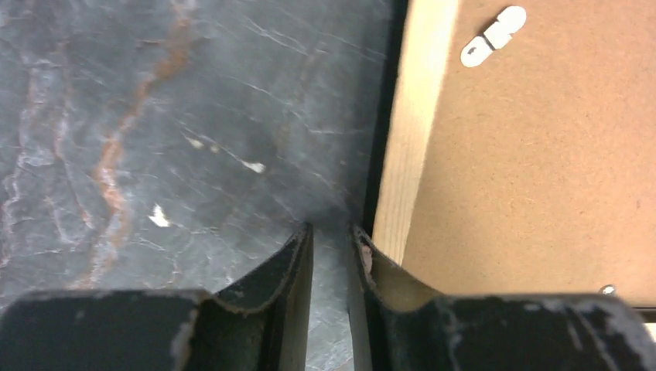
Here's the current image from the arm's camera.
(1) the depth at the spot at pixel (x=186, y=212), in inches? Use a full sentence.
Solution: The camera sees the spot at pixel (x=186, y=212) at a depth of 5.6 in.
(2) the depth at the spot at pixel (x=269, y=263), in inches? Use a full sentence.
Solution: The camera sees the spot at pixel (x=269, y=263) at a depth of 3.8 in.
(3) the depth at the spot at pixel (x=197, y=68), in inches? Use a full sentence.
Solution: The camera sees the spot at pixel (x=197, y=68) at a depth of 4.6 in.
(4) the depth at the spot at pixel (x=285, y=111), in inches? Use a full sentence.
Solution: The camera sees the spot at pixel (x=285, y=111) at a depth of 5.0 in.
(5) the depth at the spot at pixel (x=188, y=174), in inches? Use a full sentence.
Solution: The camera sees the spot at pixel (x=188, y=174) at a depth of 5.3 in.
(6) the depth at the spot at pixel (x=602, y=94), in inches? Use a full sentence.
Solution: The camera sees the spot at pixel (x=602, y=94) at a depth of 5.1 in.
